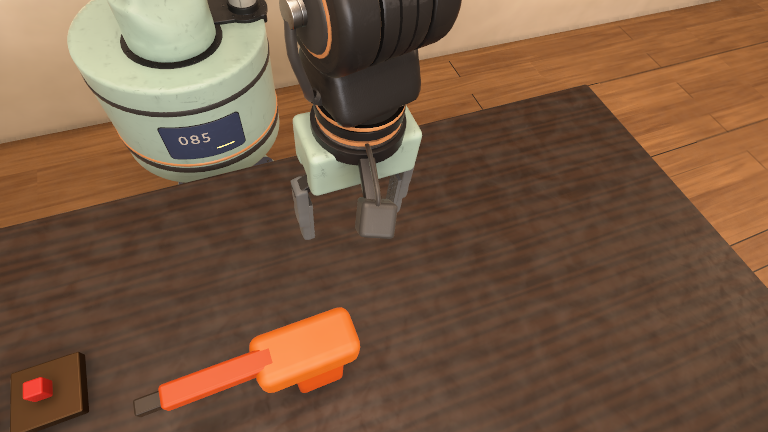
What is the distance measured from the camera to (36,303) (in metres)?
0.698

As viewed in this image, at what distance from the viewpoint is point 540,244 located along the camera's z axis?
2.796ft

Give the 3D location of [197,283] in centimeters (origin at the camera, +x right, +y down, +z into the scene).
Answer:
(-32.3, 11.7, 74.2)

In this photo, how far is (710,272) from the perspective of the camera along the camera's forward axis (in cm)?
85.8

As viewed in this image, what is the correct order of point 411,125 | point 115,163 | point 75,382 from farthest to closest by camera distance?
point 115,163, point 75,382, point 411,125

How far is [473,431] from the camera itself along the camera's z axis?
663 millimetres

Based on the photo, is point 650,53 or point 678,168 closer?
point 678,168

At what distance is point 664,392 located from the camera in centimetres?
72.4

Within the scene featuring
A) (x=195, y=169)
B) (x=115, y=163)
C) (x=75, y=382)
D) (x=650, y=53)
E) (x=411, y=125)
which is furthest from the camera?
(x=650, y=53)

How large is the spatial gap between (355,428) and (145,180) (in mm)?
1509

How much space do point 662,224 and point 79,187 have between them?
196.7 centimetres

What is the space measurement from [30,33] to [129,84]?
1.186m

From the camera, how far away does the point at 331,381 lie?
0.665m

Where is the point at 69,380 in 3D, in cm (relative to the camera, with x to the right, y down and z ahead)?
(-45.9, 24.0, 62.5)

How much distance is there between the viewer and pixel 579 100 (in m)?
1.087

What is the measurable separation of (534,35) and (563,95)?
1646mm

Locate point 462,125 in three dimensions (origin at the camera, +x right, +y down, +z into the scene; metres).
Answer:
(0.183, -0.211, 1.001)

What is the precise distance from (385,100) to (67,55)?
1838 mm

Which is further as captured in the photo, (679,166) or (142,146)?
(679,166)

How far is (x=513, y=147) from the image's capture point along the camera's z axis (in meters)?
0.981

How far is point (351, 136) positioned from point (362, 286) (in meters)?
0.521

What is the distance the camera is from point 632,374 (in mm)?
734

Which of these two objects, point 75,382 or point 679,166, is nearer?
point 75,382
